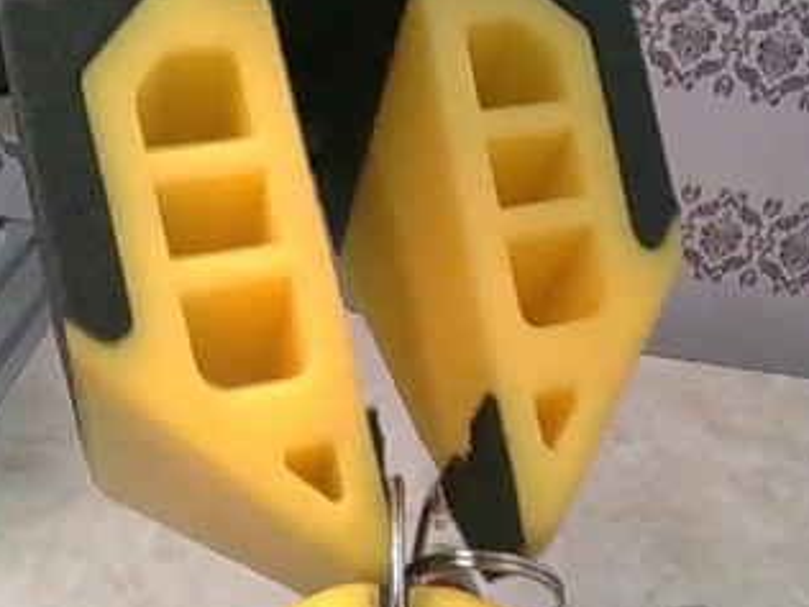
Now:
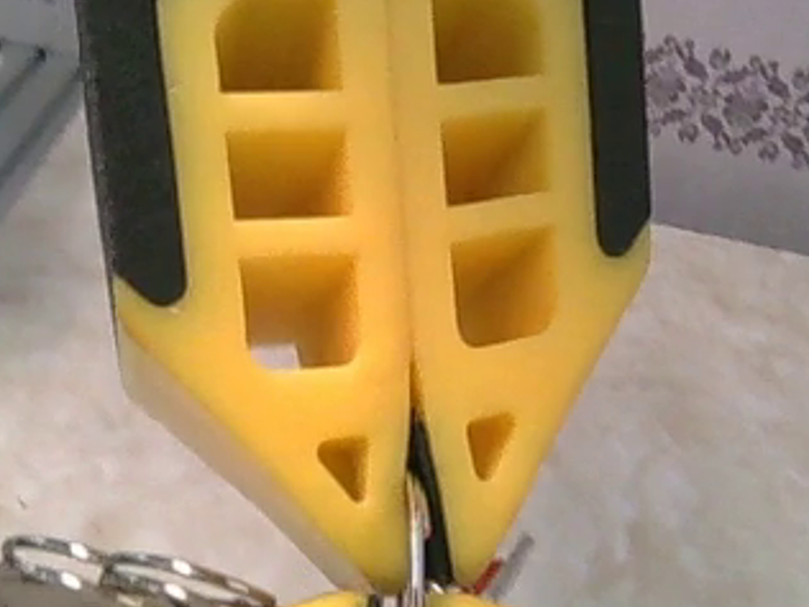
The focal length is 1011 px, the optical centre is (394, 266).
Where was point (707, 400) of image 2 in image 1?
[709, 526]
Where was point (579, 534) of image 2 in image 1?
out of view
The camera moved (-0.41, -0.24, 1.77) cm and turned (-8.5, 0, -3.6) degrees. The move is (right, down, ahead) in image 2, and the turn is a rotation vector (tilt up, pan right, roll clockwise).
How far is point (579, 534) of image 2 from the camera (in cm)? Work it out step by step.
Match in image 1: out of view, so can't triangulate
Depth ~ 40.7 cm
